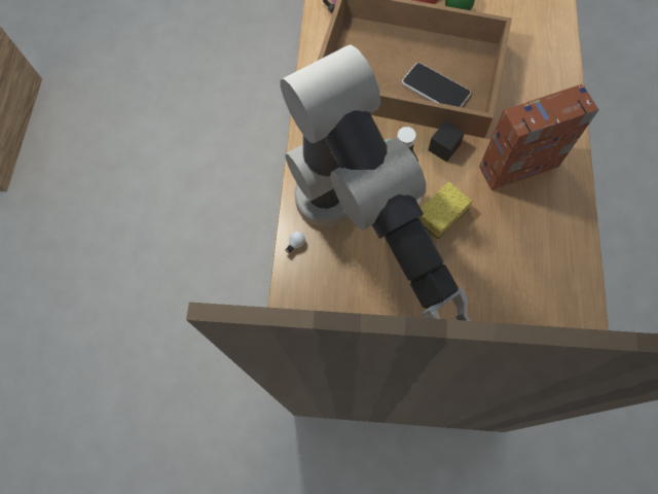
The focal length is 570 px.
Next, the distance between the spot at x=355, y=160 and the block at x=445, y=141. I need it in meters. -> 0.44 m
In three-dimensional space, how far apart are the phone at x=435, y=86 and the box at x=537, y=136, in meters? -> 0.32 m
Looking at this photo, what's the depth of the box at x=537, y=136, in meters? -> 0.99 m
What is the distance between the sponge at x=444, y=209 and the spot at x=560, y=163, measured point to point, in meters? -> 0.27 m
